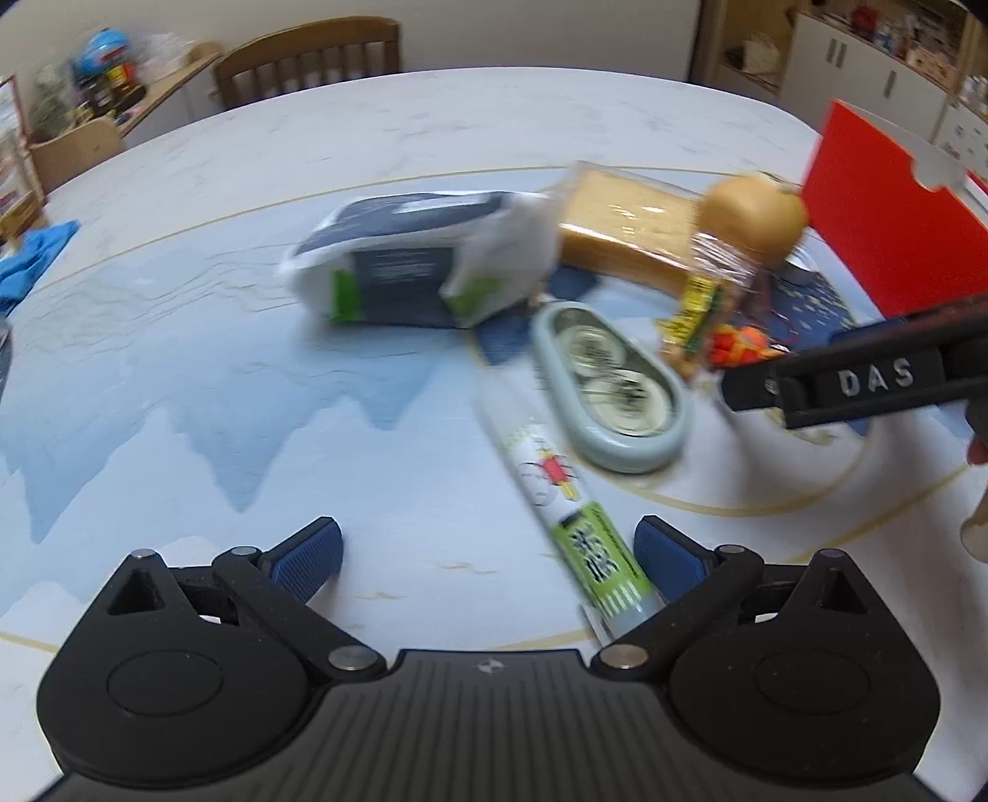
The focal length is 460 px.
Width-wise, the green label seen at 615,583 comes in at 1.9cm.
